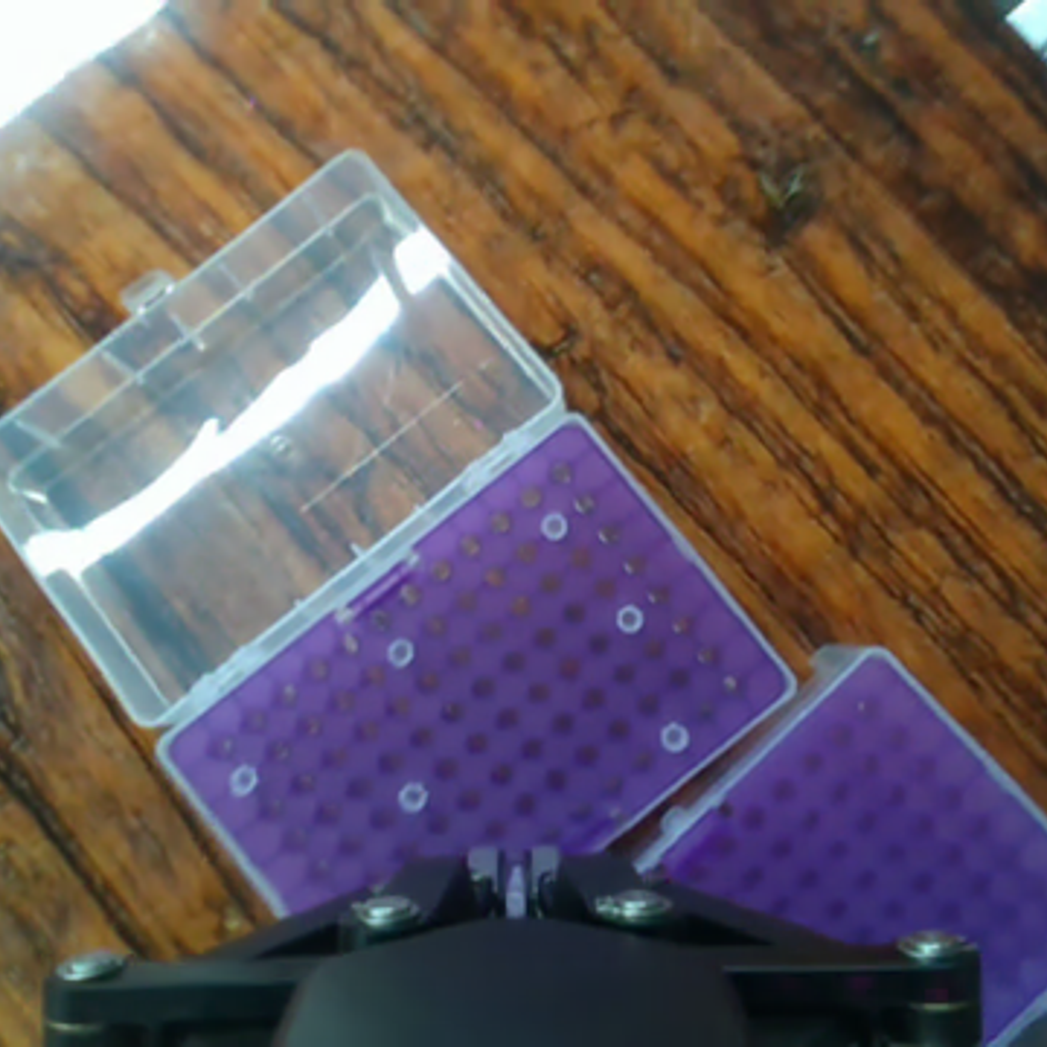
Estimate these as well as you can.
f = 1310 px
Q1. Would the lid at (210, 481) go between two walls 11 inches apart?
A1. yes

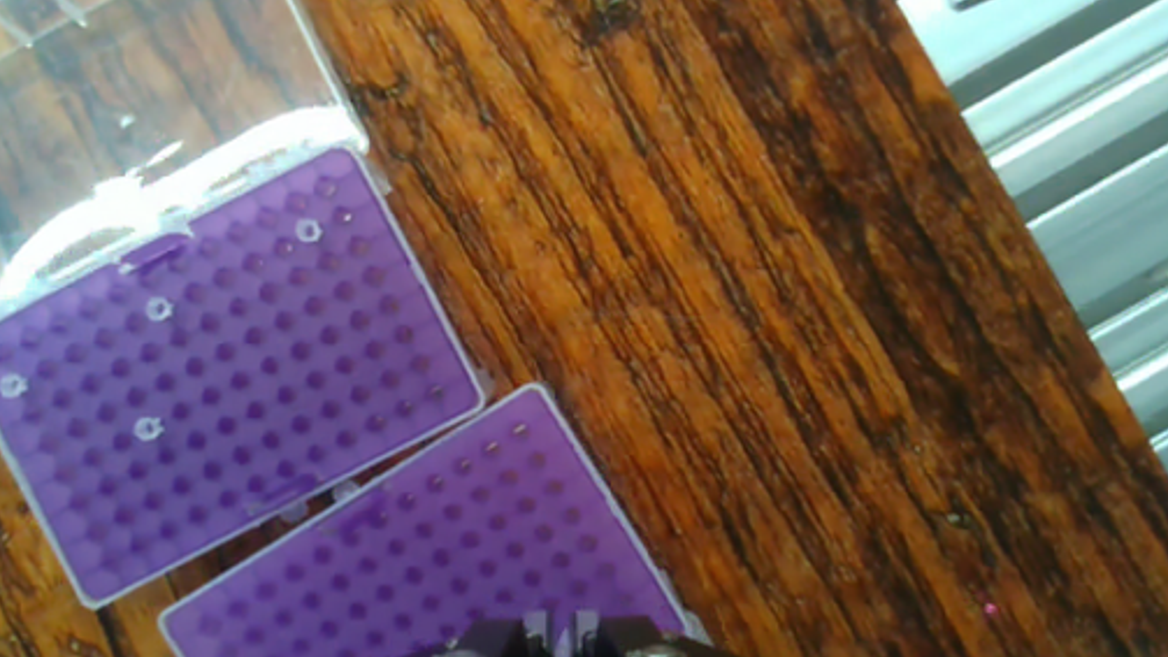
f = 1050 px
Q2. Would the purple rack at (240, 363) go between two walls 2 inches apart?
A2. no

